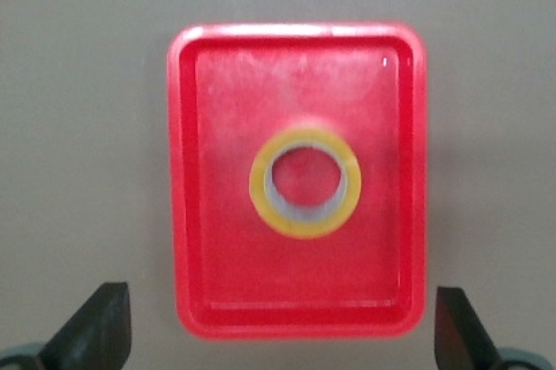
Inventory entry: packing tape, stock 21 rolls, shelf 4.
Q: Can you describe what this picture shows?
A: A roll of yellowish tape lies flat on a red tray on a grey surface, with two dark gripper fingers at the bottom corners.
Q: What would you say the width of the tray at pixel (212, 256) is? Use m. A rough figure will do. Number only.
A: 0.27
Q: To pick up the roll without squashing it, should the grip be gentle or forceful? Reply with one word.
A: Gentle
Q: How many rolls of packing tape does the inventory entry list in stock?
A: 21 rolls
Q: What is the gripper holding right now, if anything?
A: Nothing
